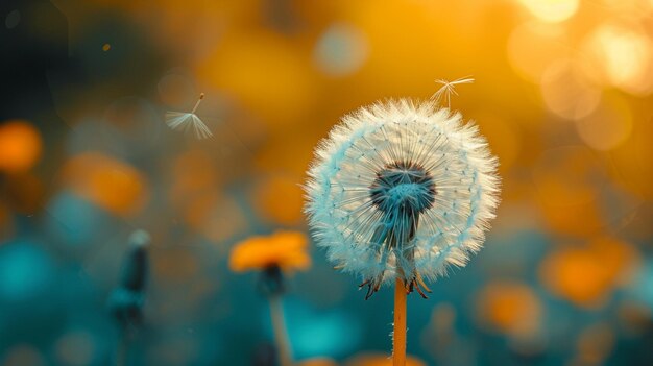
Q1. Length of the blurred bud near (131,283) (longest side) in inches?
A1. That's around 1.2 in.

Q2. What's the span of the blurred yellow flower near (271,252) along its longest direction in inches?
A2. around 1.1 in

